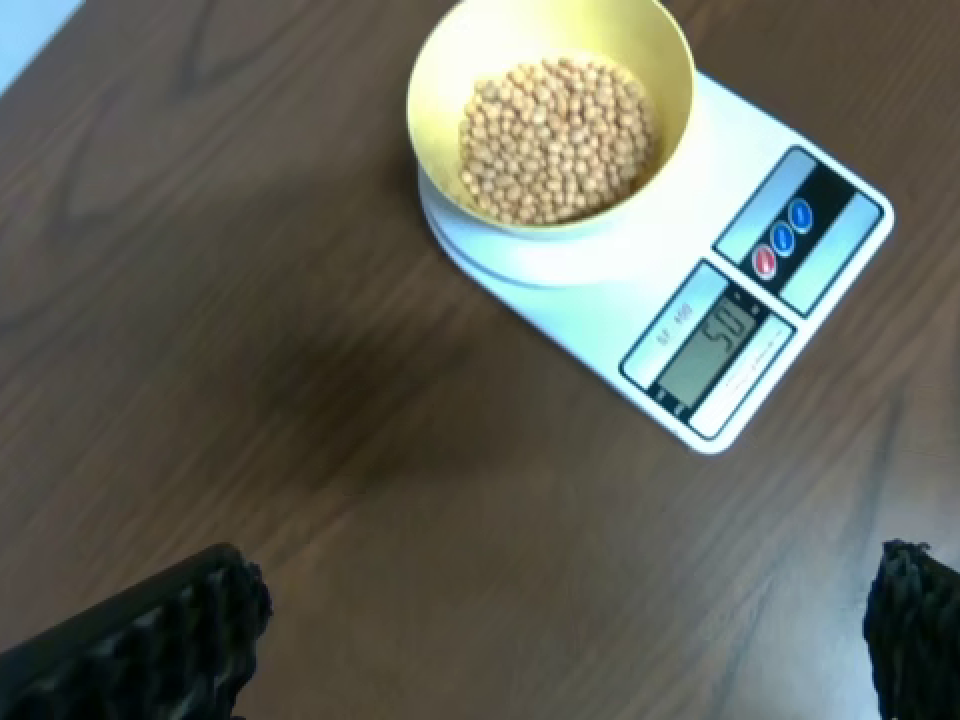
please estimate depth for the white scale at x=689, y=299
Give it in cm. Reply in plain English.

The white scale at x=689, y=299 sits 30.3 centimetres from the camera.

What planar move lines the claw up with the pale-yellow bowl at x=497, y=33, no forward motion? Give it in cm. Reply in plain English.

The end effector points straight at the pale-yellow bowl at x=497, y=33 after shifting 3.3 centimetres left and 7.6 centimetres up.

gripper to the white scale at x=689, y=299: go left or go right? Reply in plain English.

In this image, the white scale at x=689, y=299 sits on the gripper's right.

Tell me the distance from the viewpoint to the pale-yellow bowl at x=497, y=33. Give it in cm. Reply in plain English.

In camera coordinates, the pale-yellow bowl at x=497, y=33 has a depth of 29.2 centimetres.

